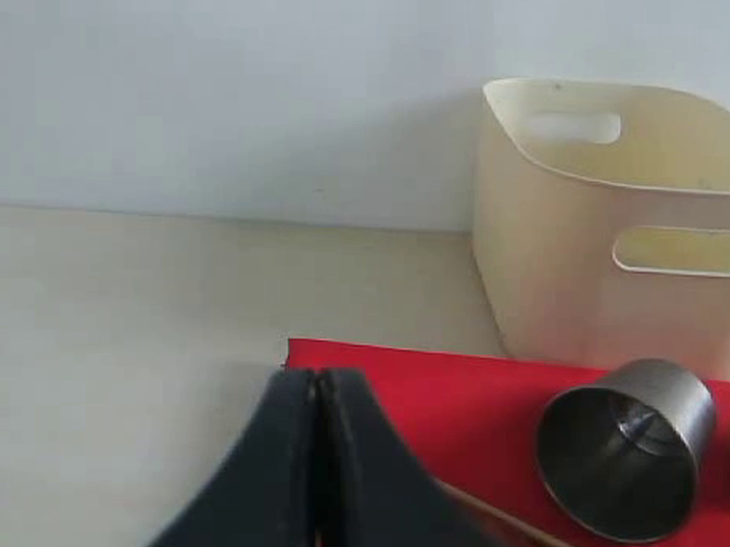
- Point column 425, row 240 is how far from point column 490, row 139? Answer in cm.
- 13.6 cm
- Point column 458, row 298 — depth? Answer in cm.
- 59.6 cm
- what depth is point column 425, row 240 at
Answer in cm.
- 68.1 cm
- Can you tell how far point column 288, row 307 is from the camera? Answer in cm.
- 56.1 cm
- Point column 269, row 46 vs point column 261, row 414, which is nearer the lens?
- Point column 261, row 414
